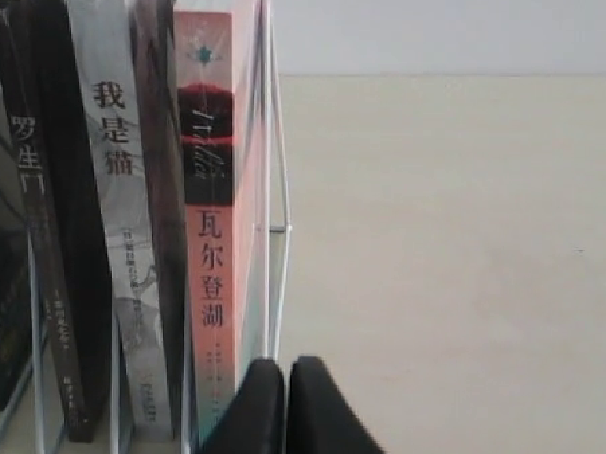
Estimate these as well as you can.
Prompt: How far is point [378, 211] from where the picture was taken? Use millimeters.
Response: 476 mm

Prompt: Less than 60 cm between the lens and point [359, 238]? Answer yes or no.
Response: Yes

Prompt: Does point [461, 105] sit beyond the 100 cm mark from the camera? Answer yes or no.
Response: No

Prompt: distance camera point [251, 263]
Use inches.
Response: 11.3 in

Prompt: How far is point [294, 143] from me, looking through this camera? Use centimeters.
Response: 55.6 cm

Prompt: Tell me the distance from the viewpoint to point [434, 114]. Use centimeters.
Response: 59.8 cm

